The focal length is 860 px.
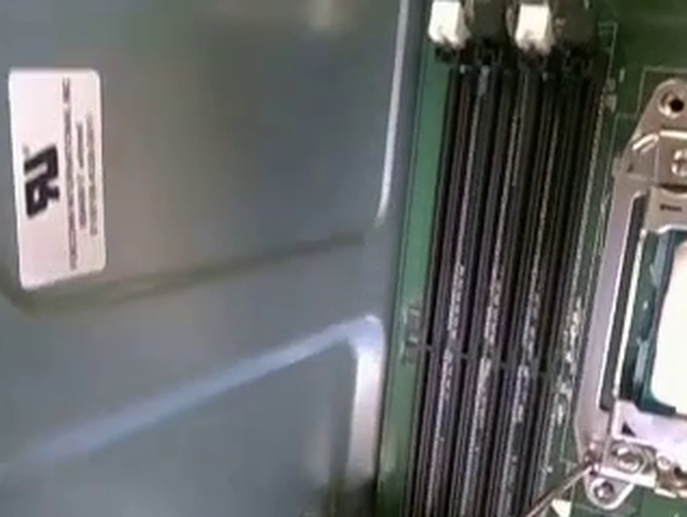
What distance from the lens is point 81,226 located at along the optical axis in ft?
0.430

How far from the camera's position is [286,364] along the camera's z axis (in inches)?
7.63

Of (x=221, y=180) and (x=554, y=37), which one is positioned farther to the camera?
(x=554, y=37)

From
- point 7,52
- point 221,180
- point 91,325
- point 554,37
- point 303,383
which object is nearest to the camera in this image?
point 7,52

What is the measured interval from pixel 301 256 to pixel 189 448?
0.157 feet

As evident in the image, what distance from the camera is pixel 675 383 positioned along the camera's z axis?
0.185 metres

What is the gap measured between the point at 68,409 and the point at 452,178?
11.0 centimetres

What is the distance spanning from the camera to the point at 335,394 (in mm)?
220

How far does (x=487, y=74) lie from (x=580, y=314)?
2.39 inches

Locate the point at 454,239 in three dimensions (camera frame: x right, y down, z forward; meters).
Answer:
(0.028, -0.005, 0.213)

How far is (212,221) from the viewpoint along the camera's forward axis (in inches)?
6.25

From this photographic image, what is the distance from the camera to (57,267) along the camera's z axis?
0.420 ft

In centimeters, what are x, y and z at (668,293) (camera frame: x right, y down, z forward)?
(7.2, 0.8, 18.4)

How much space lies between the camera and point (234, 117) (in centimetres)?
16.0

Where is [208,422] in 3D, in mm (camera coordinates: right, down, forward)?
(-27, 33, 173)

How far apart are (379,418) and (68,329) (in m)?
0.120

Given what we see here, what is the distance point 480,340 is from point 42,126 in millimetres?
125

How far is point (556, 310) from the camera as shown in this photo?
0.201 meters

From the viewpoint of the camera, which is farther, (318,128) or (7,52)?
(318,128)

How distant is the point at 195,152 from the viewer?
0.152m

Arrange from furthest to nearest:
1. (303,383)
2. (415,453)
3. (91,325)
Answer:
(415,453) > (303,383) > (91,325)

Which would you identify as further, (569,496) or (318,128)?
(569,496)

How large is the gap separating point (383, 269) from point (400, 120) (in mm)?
38
